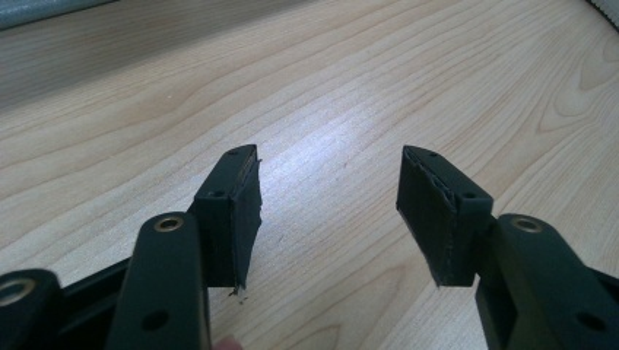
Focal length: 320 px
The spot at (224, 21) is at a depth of 18.2 cm.
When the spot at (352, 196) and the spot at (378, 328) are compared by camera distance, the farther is the spot at (352, 196).
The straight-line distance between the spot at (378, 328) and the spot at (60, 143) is 15.4 cm.
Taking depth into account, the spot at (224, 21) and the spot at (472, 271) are 17.8 cm apart.
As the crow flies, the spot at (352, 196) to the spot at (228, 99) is 7.9 cm.
